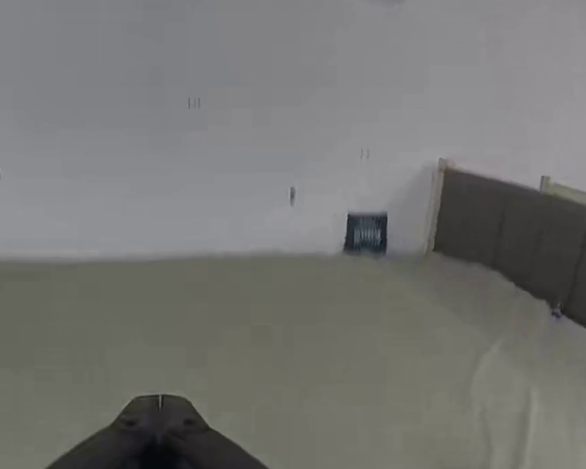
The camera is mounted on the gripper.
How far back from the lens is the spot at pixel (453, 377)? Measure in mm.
649
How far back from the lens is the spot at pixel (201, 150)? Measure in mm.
1142
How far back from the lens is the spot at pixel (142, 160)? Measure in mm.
1083
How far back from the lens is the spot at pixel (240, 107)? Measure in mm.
1156
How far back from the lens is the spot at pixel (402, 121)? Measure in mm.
1382
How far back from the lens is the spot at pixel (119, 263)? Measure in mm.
993
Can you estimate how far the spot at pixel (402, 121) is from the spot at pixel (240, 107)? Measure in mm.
616
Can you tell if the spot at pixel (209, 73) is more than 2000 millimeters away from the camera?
no
